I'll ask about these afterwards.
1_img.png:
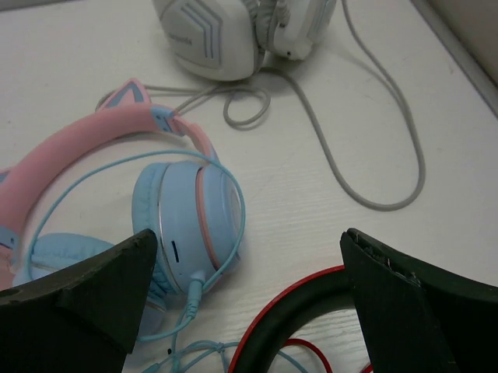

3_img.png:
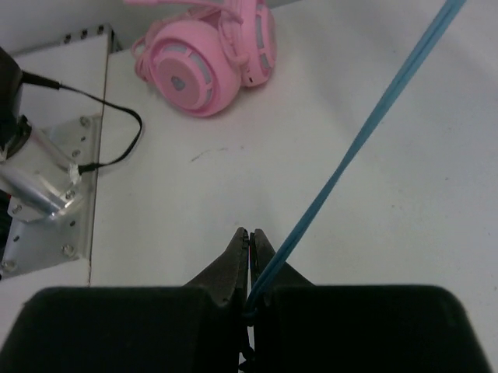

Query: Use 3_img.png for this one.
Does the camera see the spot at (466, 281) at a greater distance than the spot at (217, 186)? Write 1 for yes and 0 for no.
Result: 0
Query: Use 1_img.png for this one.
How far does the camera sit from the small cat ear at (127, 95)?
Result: 10.9 in
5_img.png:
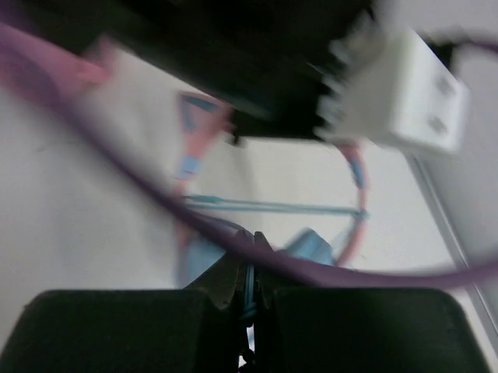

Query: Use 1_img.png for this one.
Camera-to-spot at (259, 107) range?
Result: 11.6 in
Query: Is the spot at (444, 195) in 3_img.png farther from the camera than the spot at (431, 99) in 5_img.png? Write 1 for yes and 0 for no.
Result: 1
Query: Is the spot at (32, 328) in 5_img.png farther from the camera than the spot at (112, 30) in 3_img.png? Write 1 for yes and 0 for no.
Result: 0
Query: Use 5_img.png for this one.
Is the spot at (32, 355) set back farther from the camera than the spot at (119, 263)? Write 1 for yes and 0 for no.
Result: 0
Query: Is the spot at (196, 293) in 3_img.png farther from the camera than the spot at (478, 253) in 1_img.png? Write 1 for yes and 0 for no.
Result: 0
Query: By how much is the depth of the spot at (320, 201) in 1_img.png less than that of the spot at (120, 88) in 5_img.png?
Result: 7.8 in
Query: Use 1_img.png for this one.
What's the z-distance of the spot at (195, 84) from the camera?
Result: 12.5 in
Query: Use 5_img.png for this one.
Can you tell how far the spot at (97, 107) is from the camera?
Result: 16.5 in
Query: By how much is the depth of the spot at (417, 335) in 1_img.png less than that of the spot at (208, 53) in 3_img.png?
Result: 8.6 in
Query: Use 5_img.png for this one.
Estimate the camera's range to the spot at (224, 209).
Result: 17.4 in
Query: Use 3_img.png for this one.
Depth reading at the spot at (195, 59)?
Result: 12.0 in
